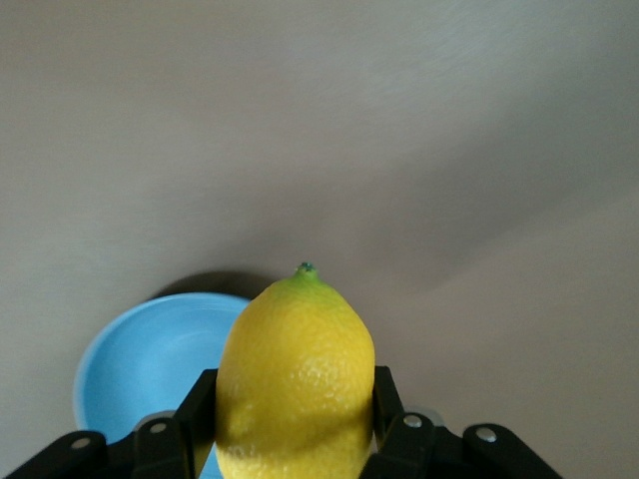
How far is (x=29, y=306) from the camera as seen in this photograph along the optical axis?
0.291 meters

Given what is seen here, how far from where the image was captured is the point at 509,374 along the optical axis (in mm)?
296

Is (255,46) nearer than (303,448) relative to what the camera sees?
No

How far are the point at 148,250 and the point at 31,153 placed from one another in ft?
0.330

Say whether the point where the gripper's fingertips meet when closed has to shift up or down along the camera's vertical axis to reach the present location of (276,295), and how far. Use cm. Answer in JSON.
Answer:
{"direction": "up", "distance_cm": 3.9}

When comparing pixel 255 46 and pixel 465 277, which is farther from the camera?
pixel 465 277

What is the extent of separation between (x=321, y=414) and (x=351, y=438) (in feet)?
0.046

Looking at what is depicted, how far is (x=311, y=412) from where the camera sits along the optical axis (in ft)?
0.401

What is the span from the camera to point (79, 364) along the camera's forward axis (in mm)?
304

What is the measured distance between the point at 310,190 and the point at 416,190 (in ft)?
0.237

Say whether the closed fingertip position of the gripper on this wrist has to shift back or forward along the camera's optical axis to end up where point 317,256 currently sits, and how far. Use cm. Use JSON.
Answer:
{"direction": "forward", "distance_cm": 11.1}

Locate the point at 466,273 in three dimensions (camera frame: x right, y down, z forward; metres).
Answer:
(0.103, 0.023, 0.276)

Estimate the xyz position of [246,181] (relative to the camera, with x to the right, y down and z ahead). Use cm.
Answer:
(-5.1, -4.1, 26.2)

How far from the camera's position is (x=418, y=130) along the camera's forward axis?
251 millimetres

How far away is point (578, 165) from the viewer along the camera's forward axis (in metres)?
0.254

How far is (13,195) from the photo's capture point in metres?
0.269

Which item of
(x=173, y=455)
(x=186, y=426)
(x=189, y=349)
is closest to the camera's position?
(x=173, y=455)

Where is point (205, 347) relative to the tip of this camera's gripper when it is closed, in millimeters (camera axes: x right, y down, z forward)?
(-75, 19, 121)

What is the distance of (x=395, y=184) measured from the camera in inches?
10.25

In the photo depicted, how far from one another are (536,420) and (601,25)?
0.284 metres

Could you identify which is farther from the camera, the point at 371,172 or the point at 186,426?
the point at 371,172

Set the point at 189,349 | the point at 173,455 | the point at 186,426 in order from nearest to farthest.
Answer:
the point at 173,455 → the point at 186,426 → the point at 189,349

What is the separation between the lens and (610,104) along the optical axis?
24.3 cm

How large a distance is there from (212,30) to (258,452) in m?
0.235

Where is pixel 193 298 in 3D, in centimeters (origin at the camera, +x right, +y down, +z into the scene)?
(-8.8, 3.9, 26.4)

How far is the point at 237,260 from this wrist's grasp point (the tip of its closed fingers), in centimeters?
13.2

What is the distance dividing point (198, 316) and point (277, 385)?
0.545 feet
